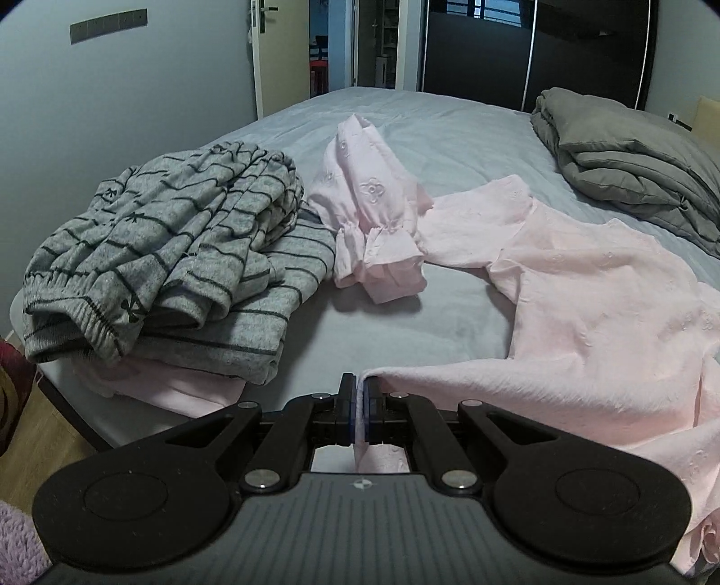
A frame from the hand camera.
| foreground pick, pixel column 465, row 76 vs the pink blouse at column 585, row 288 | the pink blouse at column 585, row 288 |
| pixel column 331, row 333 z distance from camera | 30 centimeters |
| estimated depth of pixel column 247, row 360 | 20 centimeters |
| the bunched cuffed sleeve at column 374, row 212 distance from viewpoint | 32 centimeters |
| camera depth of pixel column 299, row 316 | 32 centimeters |
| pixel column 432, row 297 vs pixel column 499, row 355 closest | pixel column 499, row 355 |
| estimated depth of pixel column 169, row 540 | 4 centimeters |
